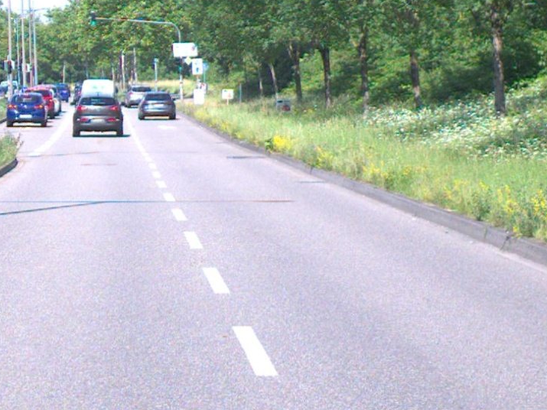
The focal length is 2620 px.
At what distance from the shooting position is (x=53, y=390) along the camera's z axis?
43.8 feet

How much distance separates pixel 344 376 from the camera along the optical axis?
14.1 metres

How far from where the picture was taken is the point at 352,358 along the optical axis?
15.1 m

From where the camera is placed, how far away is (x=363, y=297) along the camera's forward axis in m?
19.6

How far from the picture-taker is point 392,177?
1625 inches

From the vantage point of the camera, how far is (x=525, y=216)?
2738 cm

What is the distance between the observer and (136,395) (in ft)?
43.3

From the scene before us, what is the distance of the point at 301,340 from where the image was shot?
1620 cm
